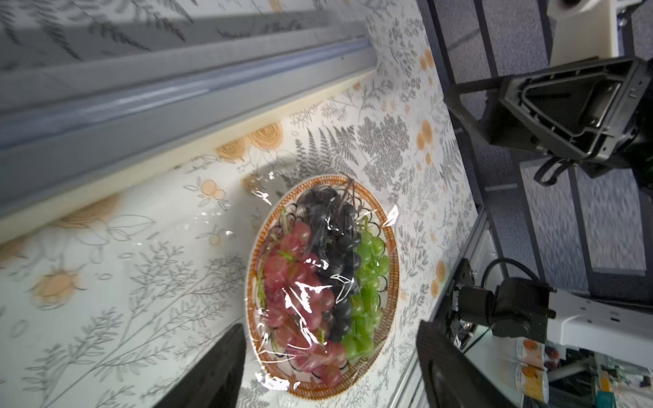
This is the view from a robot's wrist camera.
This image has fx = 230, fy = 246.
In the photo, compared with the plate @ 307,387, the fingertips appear higher.
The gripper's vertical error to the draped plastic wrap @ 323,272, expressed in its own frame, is 6.1 centimetres down.
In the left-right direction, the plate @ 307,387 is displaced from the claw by 2.0 centimetres left.
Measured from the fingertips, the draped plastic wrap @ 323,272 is 11.5 centimetres away.
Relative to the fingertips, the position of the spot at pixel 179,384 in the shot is lower.
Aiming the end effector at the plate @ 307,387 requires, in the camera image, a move down.
